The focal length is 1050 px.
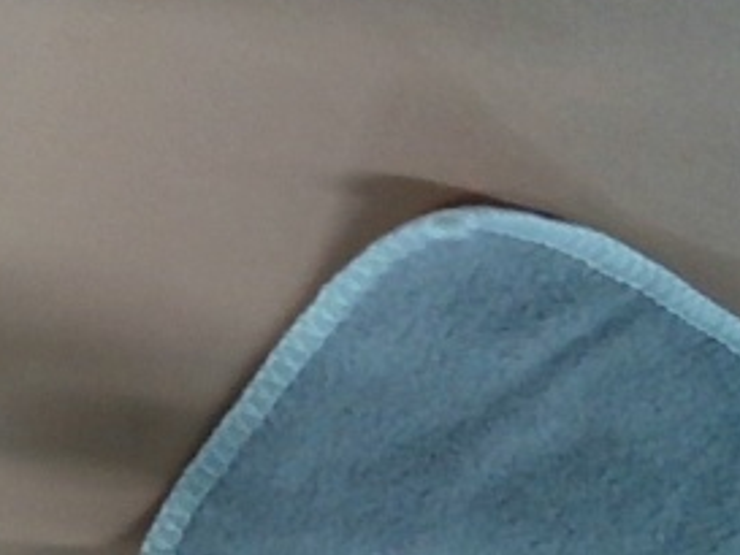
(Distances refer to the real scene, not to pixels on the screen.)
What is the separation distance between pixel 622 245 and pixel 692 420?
45 millimetres

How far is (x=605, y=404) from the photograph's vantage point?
0.664 feet

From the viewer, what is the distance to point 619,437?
0.207 meters

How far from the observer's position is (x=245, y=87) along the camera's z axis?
0.529ft

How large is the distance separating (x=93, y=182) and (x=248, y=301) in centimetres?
3.4

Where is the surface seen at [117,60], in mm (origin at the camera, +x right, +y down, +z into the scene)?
(-38, -33, 156)

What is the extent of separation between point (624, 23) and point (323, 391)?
0.264 ft

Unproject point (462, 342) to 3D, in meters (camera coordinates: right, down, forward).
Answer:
(0.016, 0.012, 0.190)

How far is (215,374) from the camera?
189mm

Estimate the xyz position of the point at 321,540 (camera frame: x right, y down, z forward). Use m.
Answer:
(-0.010, 0.053, 0.210)

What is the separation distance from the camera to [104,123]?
6.33 inches

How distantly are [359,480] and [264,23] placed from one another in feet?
0.301

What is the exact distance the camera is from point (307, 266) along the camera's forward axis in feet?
0.591

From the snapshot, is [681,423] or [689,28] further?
[681,423]

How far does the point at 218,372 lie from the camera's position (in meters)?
0.189

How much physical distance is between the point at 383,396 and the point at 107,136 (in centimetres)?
7.0

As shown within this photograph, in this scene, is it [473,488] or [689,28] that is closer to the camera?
[689,28]

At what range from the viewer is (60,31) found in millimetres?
152

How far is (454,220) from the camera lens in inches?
6.84

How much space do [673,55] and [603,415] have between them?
0.231 feet

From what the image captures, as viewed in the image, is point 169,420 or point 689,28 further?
point 169,420
